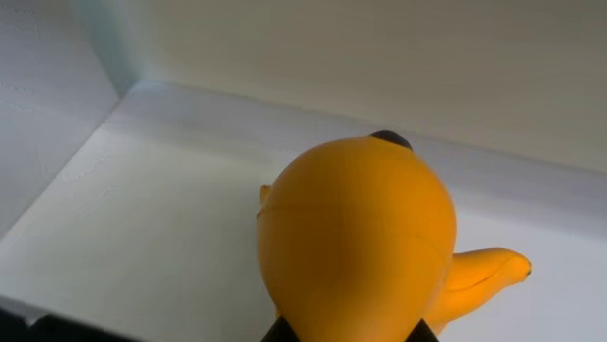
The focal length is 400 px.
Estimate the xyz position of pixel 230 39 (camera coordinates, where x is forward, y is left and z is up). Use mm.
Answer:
(301, 53, 97)

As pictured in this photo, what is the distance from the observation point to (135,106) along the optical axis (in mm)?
347

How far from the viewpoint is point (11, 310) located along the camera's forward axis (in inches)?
9.87

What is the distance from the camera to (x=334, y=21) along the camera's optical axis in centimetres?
26.2

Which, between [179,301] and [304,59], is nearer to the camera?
[179,301]

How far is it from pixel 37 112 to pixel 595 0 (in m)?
0.345

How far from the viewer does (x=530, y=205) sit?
0.269 meters

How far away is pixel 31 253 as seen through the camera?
26.1 centimetres

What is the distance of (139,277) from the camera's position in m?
0.246

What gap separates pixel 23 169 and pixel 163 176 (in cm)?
8.7

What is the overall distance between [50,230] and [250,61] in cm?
18.2

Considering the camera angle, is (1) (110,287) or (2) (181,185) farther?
(2) (181,185)

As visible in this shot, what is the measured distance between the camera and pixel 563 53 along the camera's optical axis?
0.228m

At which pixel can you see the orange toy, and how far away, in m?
[356, 258], 0.077 m

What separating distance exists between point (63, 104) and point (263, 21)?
0.155 metres

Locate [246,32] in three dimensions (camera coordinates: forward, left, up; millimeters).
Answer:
(292, 40, 100)

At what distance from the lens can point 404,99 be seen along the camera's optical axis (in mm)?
292

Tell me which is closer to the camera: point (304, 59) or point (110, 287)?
point (110, 287)
